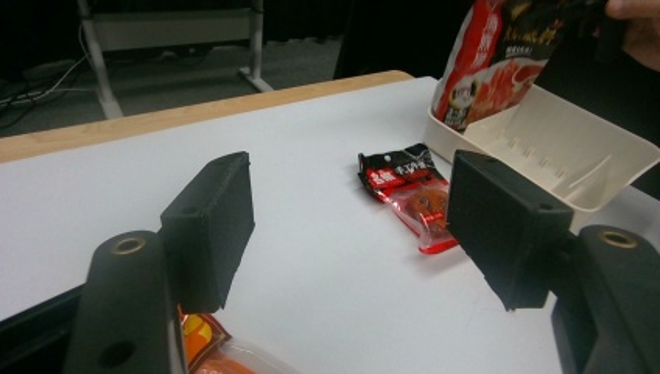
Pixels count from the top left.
Seen from the camera, the small packet @ 413,194 lies at a depth of 15 in.
Straight-line distance, the small packet @ 413,194 to the tray @ 537,141: 9 in.
By my estimate, the surface at 467,137 is 18 in from the camera.
Relative to the camera, the surface at 47,122 sits at a depth of 57 in.
The tray @ 537,141 is at a depth of 18 in.
The straight-line distance between the surface at 111,167 and the surface at 335,217 is 9 in.
The estimated depth of the surface at 108,117 from the camera is 58 in.
